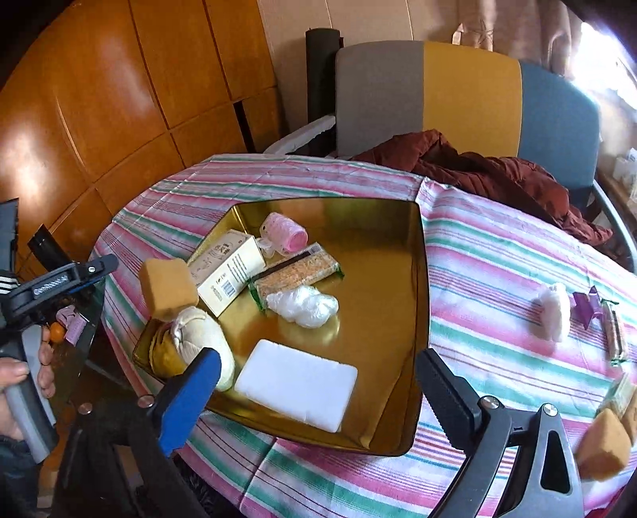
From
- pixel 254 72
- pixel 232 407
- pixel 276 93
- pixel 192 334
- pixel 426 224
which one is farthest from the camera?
pixel 276 93

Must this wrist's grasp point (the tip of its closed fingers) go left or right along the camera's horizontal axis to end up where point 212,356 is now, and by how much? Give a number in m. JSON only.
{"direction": "left", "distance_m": 0.049}

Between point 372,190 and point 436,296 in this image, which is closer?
point 436,296

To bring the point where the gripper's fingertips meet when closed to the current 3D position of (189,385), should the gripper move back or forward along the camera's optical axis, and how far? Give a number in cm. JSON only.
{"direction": "back", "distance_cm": 5.2}

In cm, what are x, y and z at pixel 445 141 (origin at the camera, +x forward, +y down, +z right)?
(49.1, -35.0, 32.8)

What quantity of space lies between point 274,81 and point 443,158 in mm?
1205

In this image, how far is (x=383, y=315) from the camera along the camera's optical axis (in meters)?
0.250

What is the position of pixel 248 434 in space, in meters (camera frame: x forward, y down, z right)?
(0.186, 0.143, -0.063)

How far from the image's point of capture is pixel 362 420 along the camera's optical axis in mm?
187

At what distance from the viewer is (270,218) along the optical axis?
34.1 centimetres

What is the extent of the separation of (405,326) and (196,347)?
0.648ft

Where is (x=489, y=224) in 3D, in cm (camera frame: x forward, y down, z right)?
(31.4, -8.6, 27.6)

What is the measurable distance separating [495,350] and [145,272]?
0.361 m

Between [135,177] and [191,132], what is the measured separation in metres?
0.325

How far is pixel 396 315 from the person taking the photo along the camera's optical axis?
0.812ft

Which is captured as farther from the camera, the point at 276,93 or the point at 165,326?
the point at 276,93

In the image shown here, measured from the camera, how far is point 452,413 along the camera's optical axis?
0.068 metres

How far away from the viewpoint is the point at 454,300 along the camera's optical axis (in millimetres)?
244

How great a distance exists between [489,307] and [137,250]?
65.4 cm

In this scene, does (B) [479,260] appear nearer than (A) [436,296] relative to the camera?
No

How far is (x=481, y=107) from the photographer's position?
55.2cm

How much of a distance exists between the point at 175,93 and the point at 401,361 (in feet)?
3.899

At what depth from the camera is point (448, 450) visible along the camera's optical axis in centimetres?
14.8

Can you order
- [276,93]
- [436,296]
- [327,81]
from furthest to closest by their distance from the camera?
[276,93], [327,81], [436,296]

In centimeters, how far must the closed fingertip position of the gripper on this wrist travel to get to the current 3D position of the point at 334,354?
11.1

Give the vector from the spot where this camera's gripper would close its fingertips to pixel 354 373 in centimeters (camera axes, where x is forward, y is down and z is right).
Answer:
(5.9, 4.0, 2.9)

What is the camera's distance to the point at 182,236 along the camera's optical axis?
0.437m
